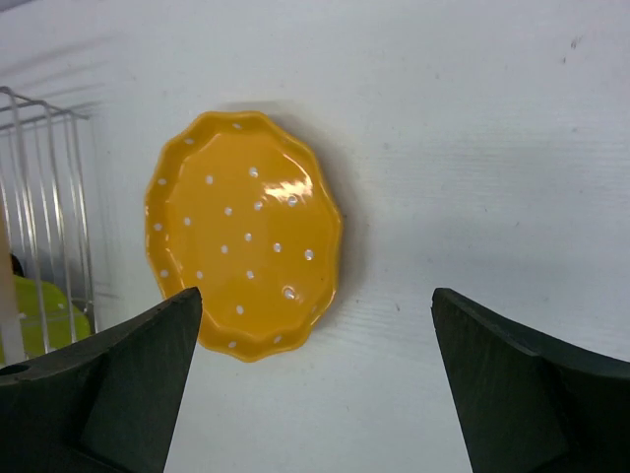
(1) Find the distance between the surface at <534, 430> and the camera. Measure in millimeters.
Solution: 80 mm.
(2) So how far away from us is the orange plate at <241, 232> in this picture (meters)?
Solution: 0.312 m.
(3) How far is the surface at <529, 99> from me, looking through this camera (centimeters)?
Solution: 21.4 cm.
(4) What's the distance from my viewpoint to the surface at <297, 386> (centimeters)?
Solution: 31.4 cm.
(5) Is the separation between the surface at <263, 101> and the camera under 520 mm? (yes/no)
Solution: Yes.
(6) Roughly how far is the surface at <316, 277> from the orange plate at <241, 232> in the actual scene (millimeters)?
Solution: 75 mm.
